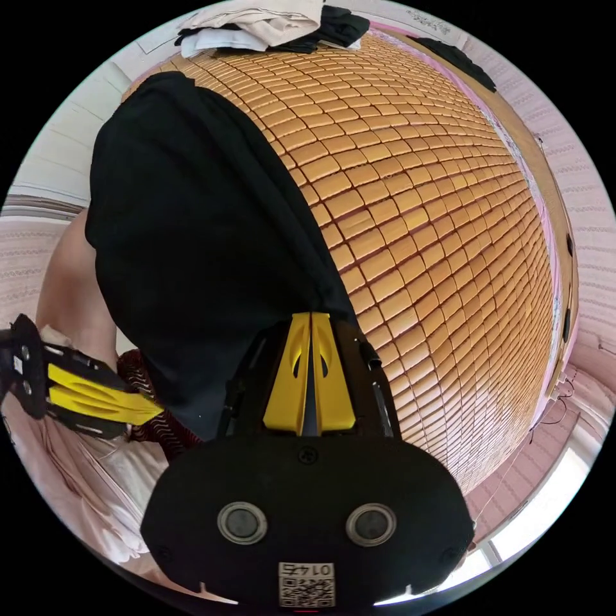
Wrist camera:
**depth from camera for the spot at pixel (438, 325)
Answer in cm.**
~16.0 centimetres

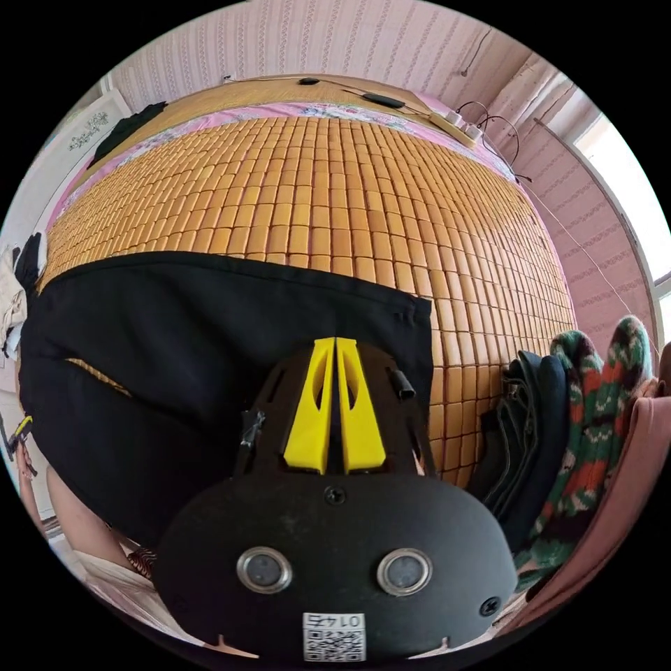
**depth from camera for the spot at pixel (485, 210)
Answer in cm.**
~25.0 centimetres

